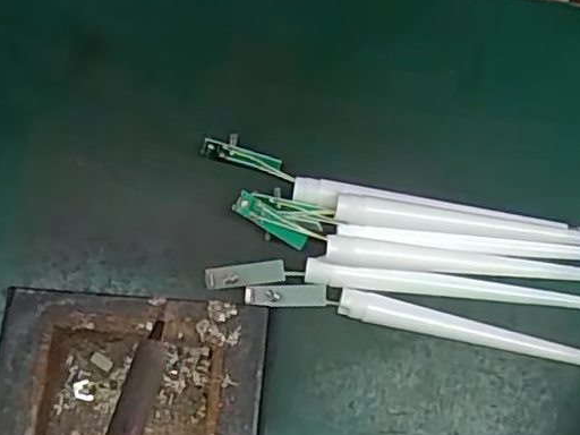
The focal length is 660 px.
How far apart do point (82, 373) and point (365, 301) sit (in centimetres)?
11.3

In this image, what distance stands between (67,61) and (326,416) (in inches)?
7.25

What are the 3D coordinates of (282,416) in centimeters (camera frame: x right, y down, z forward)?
(-0.3, 7.7, 25.4)

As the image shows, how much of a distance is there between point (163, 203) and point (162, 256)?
0.074 feet

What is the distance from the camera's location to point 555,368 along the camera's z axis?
0.841ft

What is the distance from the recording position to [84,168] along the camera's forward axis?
10.98 inches

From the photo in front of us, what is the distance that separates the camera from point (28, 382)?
9.76 inches

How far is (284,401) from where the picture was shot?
25.5cm

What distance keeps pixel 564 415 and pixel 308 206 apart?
0.13 meters

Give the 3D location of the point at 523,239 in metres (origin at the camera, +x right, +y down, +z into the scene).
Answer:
(0.097, 0.009, 0.268)

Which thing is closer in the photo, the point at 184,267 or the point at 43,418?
the point at 43,418

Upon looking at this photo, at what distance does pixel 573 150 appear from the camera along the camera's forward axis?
1.024 ft

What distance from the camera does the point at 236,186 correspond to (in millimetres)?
281

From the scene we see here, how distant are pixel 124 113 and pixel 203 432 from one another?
0.441 ft

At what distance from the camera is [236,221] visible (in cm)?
27.8

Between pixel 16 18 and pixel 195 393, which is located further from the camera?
pixel 16 18

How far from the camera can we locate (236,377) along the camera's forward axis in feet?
0.82

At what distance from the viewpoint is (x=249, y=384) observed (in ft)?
0.81

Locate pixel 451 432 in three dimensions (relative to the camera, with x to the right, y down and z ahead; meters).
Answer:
(0.063, 0.083, 0.252)

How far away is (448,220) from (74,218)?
15.4cm

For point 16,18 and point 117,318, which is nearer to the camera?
point 117,318
